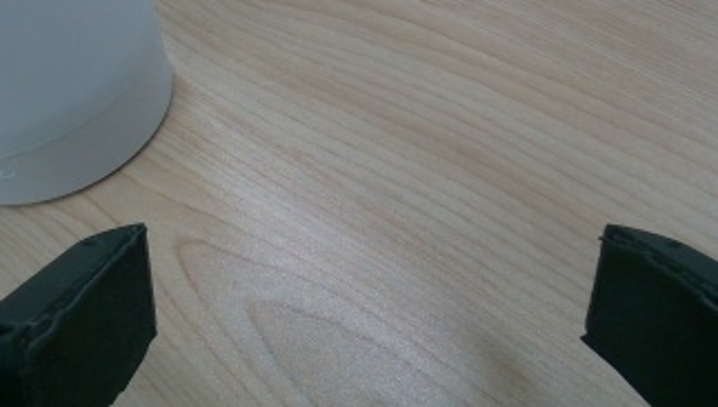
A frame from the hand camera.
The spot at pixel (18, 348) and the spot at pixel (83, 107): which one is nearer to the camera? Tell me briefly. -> That would be the spot at pixel (18, 348).
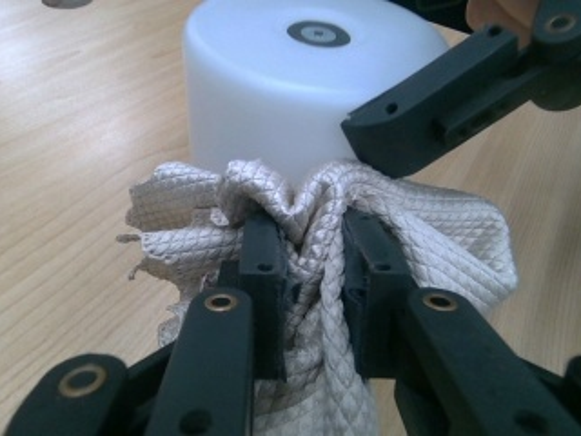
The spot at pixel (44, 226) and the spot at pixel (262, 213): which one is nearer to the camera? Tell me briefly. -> That would be the spot at pixel (262, 213).
